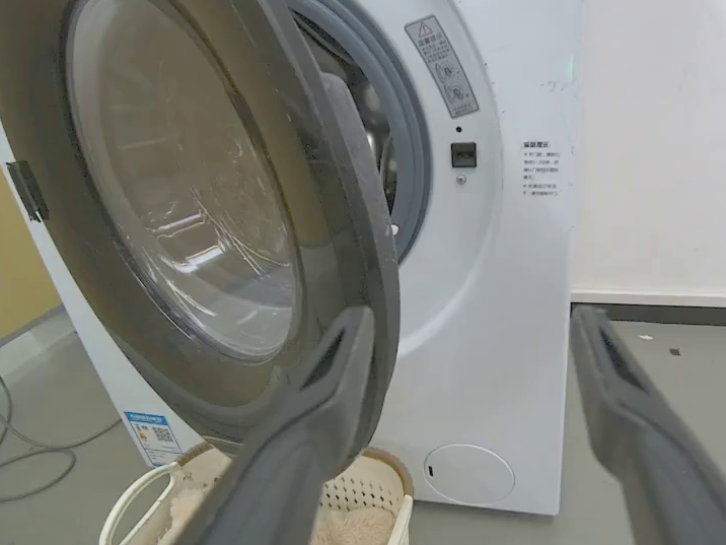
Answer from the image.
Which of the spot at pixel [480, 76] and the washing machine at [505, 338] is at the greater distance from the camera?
washing machine at [505, 338]
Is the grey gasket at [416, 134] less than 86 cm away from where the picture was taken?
Yep
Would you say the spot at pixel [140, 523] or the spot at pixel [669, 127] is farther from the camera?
spot at pixel [669, 127]
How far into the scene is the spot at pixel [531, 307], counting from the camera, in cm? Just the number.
46
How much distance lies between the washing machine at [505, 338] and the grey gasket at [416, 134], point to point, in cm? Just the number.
21
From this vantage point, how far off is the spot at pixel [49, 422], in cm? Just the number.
103
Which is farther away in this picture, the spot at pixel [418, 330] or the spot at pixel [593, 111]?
spot at pixel [593, 111]
